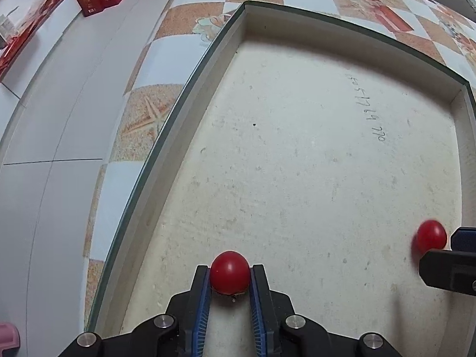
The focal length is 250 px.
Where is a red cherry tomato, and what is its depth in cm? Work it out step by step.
Location: (229, 269)
Edge pixels: (230, 251), (230, 295)
Size in the image = 295 - 251 = 44 px
Real size ≈ 2.2 cm
Distance = focal length × real size / size in the image = 250 × 2.2 / 44 = 12.5 cm
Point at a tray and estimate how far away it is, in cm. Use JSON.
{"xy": [311, 139], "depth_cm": 15.3}
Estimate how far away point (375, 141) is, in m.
0.149
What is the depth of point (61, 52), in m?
1.074
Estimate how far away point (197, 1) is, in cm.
20.9
